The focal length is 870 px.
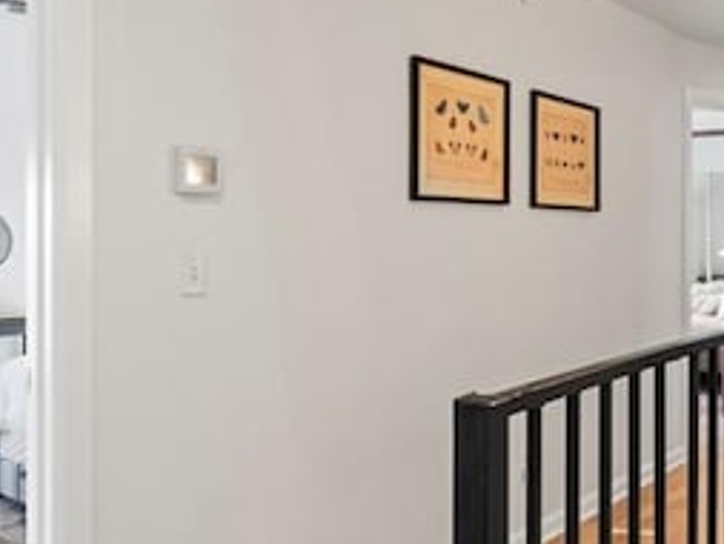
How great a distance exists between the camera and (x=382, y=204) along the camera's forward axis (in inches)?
106

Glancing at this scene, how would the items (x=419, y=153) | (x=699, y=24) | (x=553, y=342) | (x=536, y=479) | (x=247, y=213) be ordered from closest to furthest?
(x=536, y=479) → (x=247, y=213) → (x=419, y=153) → (x=553, y=342) → (x=699, y=24)

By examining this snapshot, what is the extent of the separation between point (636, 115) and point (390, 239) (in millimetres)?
1974

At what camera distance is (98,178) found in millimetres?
1914

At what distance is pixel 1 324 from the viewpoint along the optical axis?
4.88 m

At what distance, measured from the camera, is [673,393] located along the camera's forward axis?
15.1 feet

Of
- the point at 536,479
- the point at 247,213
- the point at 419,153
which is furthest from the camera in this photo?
the point at 419,153

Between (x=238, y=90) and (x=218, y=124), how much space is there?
0.38 feet

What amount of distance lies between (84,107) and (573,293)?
2.39m

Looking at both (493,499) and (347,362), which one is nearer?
(493,499)

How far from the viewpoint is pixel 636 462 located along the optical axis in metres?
1.43

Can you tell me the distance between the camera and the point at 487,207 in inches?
124

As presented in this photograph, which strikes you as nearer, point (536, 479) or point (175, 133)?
point (536, 479)

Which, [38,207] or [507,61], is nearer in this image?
[38,207]

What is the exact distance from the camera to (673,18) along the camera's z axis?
13.7ft

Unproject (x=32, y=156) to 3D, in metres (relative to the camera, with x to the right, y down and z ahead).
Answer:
(-0.69, -0.25, 1.86)

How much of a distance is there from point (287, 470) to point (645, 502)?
2.20 metres

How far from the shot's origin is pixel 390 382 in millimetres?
2735

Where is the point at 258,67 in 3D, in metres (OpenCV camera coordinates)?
(-0.27, -0.54, 2.28)

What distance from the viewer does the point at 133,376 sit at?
6.57ft

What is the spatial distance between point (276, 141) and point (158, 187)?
406 mm

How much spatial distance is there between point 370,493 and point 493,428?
166 centimetres

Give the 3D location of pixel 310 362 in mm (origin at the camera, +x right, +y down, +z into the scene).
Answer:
(-139, 250, 2451)
